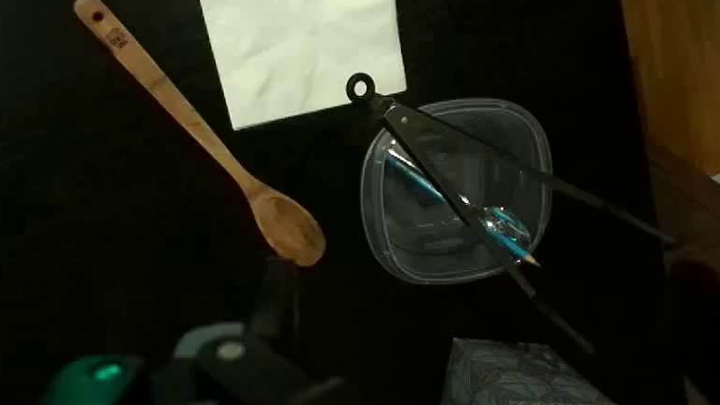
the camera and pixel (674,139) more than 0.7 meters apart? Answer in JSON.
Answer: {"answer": true}
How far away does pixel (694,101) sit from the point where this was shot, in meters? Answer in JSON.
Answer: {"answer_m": 1.562}
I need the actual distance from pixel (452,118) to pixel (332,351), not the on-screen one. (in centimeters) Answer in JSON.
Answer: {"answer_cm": 26.7}
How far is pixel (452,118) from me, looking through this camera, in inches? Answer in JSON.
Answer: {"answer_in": 22.1}
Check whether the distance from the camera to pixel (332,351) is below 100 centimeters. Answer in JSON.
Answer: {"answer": true}
